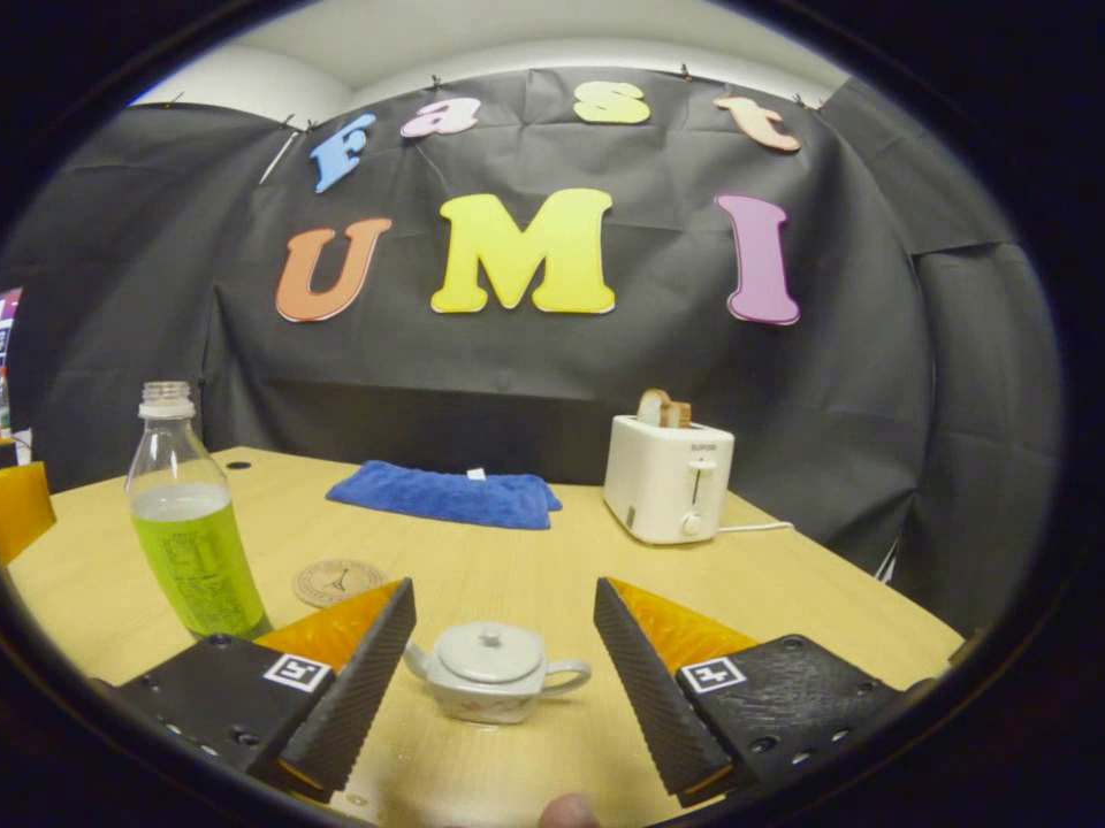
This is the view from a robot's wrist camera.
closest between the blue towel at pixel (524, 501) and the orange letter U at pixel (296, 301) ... The blue towel.
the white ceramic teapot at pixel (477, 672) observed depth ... 0.13 m.
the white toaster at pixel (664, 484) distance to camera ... 0.41 m.
